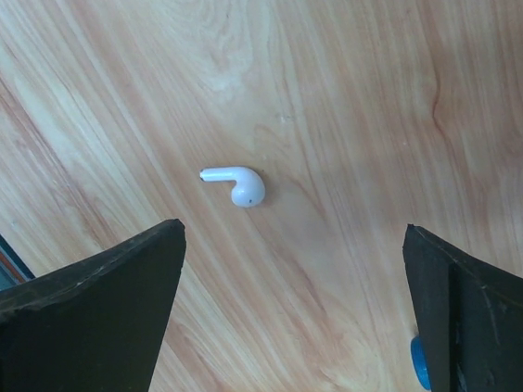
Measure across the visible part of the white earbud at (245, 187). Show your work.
Actual size ≈ 2.6 cm
Edge pixels: (217, 167), (262, 200)
Size in pixels = √((262 - 217)² + (200 - 167)²) = 56 px
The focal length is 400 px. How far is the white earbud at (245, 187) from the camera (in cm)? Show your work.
Depth = focal length × actual size / size in pixels = 400 × 2.6 / 56 = 18.6 cm
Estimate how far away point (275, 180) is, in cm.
18.7
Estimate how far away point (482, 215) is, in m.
0.18
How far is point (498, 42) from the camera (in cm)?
14.6
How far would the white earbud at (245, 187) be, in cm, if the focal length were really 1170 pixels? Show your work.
Depth = focal length × actual size / size in pixels = 1170 × 2.6 / 56 = 54.3 cm
